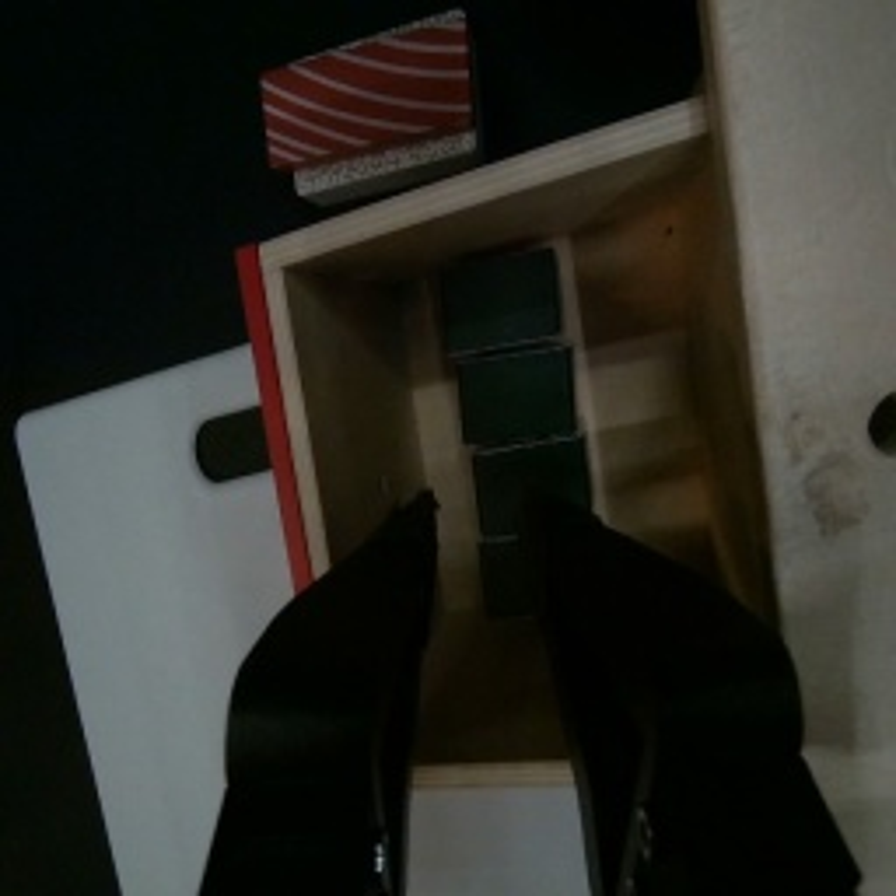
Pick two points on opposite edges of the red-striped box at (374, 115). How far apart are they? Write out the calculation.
Real size ≈ 7.6 cm
Edges: (268, 149), (472, 85)
Apparent size = √((472 - 268)² + (149 - 85)²) = 214 px
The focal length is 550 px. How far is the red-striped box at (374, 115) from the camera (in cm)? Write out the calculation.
Distance = focal length · real size / apparent size = 550 · 7.6 / 214 = 19.5 cm
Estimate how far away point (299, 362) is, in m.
0.14
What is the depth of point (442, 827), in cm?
24.3
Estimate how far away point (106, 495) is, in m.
0.26
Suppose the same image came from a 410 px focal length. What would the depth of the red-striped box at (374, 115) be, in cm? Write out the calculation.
Distance = focal length · real size / apparent size = 410 · 7.6 / 214 = 14.6 cm
